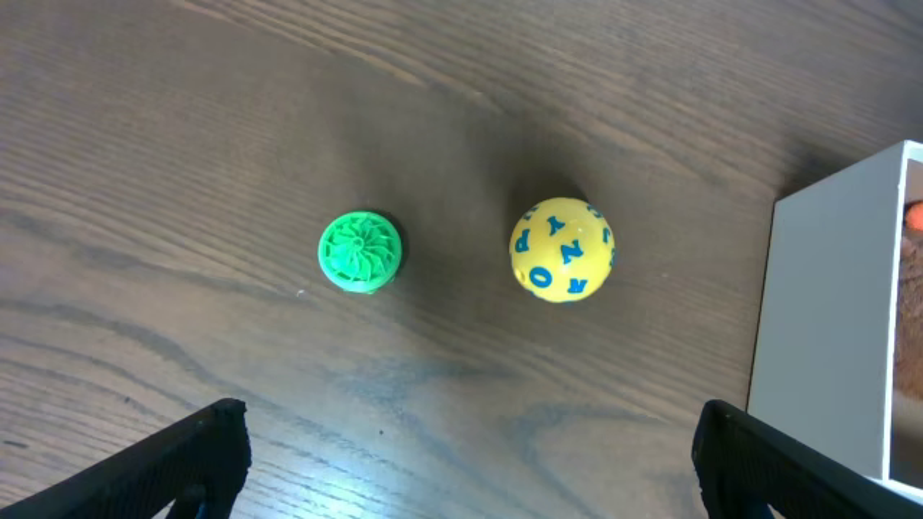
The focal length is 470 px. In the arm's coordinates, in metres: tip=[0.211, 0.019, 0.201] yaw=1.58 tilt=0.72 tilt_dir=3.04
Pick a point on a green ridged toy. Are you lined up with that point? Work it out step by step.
Green ridged toy: pixel (361, 253)
Where the gripper would land if lowered straight down: (428, 397)
Offset right in the picture: about -0.045 m
Offset up in the picture: about 0.086 m
Picture right, in the arm's axes = (cos(yaw), sin(yaw)) = (cos(1.58), sin(1.58)) = (-0.009, 1.000)
Picture up, in the arm's axes = (-sin(yaw), cos(yaw)) = (-1.000, -0.009)
Move = offset right * picture right + offset up * picture up = -0.045 * (-0.009, 1.000) + 0.086 * (-1.000, -0.009) = (-0.086, -0.046) m
Target = tip + move = (0.211, 0.019) + (-0.086, -0.046) = (0.125, -0.027) m
Distance to move = sqrt((-0.086)^2 + (-0.046)^2) = 0.098 m
Lined up (within 0.02 m)? 0.098 >= 0.02, so no
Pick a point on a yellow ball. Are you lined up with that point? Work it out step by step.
Yellow ball: pixel (563, 242)
Where the gripper would land if lowered straight down: (428, 397)
Offset right in the picture: about 0.072 m
Offset up in the picture: about 0.086 m
Picture right, in the arm's axes = (cos(yaw), sin(yaw)) = (cos(1.58), sin(1.58)) = (-0.009, 1.000)
Picture up, in the arm's axes = (-sin(yaw), cos(yaw)) = (-1.000, -0.009)
Move = offset right * picture right + offset up * picture up = 0.072 * (-0.009, 1.000) + 0.086 * (-1.000, -0.009) = (-0.087, 0.071) m
Target = tip + move = (0.211, 0.019) + (-0.087, 0.071) = (0.124, 0.090) m
Distance to move = sqrt((-0.087)^2 + 0.071^2) = 0.112 m
Lined up (within 0.02 m)? 0.112 >= 0.02, so no
